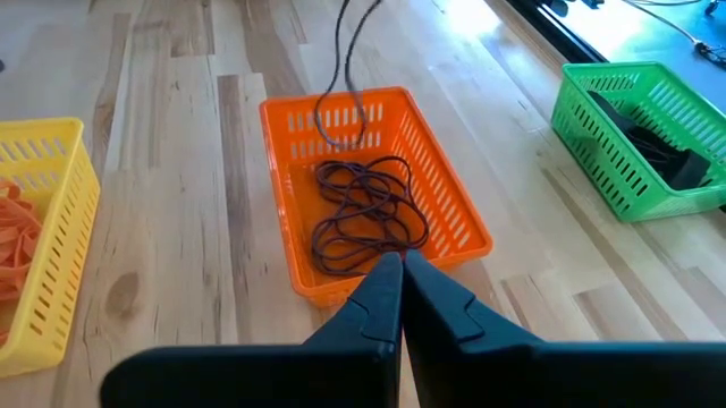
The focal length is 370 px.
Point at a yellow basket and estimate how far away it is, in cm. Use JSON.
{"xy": [47, 166], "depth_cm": 24.4}
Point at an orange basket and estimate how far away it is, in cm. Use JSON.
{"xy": [399, 135], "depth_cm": 29.7}
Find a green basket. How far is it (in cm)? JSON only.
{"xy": [643, 90], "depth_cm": 35.9}
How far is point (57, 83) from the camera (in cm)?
33.5
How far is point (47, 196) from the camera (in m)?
0.253
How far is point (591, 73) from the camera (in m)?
0.339
